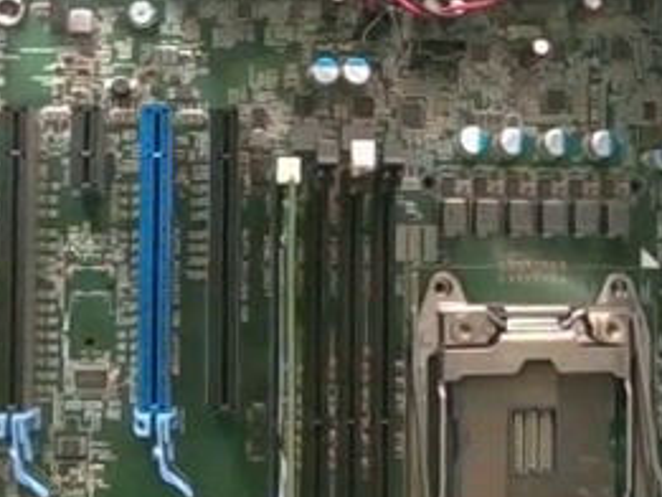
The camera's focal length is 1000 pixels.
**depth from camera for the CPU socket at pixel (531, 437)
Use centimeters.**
31 cm

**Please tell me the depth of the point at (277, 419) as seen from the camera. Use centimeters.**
30 cm

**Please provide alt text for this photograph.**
A close view from above of a green computer motherboard with a blue expansion slot, memory slots and an empty processor socket.

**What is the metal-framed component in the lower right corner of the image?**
A CPU socket.

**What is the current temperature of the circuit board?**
The photo cannot show its temperature.

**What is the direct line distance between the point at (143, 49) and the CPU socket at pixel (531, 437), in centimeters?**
17 cm

